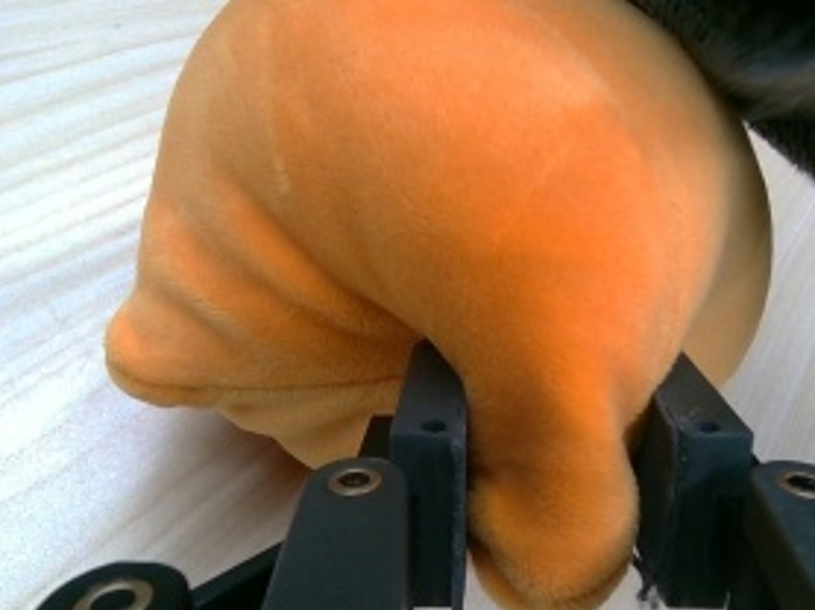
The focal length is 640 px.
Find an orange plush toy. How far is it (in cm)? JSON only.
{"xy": [458, 171], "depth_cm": 7.1}
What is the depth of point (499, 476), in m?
0.082
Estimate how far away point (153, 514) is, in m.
0.139
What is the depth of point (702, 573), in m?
0.079
